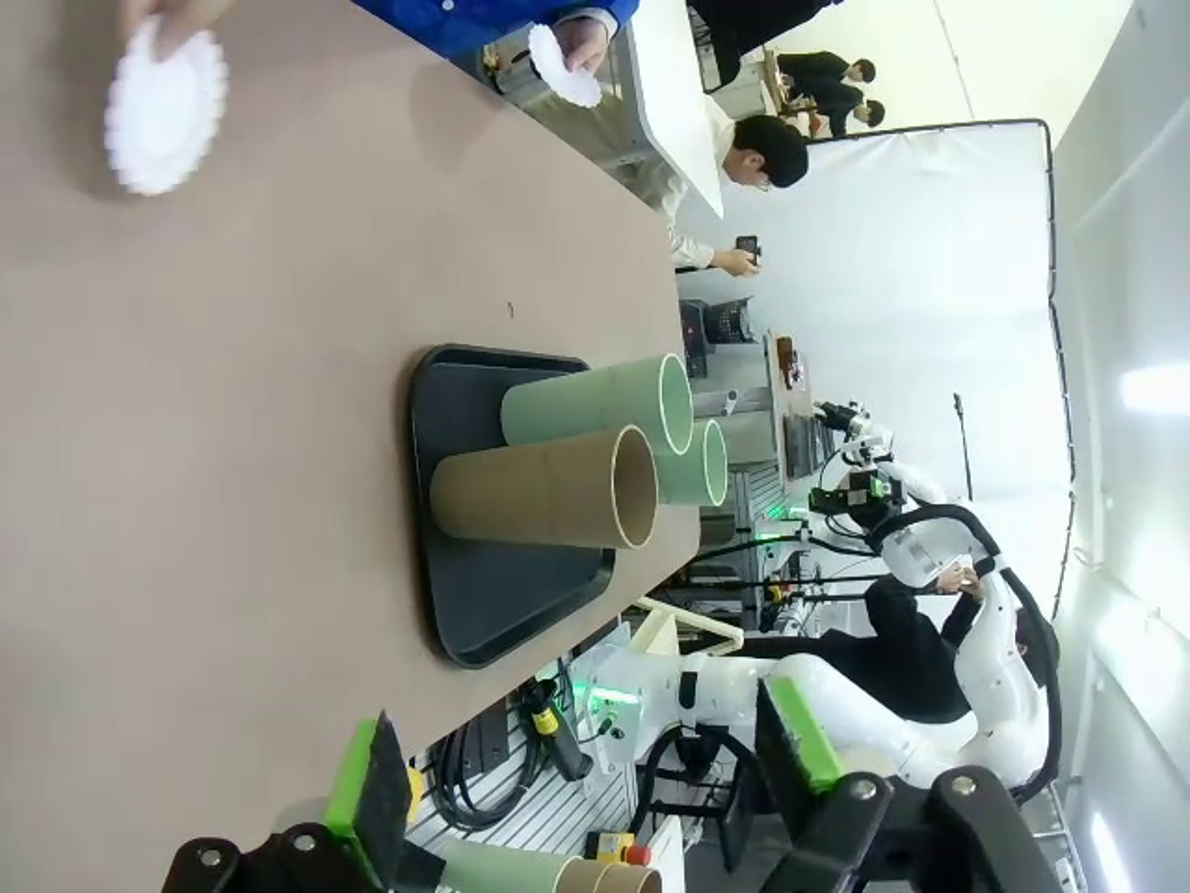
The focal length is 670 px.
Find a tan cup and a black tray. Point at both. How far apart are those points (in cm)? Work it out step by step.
Tan cup: at (577, 492), depth: about 43.9 cm
Black tray: at (493, 594), depth: about 57.0 cm
Offset across the image: about 12.2 cm
Depth offset = 57.0 - 43.9 = 13.1 cm
Total distance = sqrt(offset across the image^2 + depth offset^2) = sqrt(12.2^2 + 13.1^2) = 17.9 cm
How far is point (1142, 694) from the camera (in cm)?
231.0
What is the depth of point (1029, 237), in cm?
241.7
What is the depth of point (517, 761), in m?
0.856
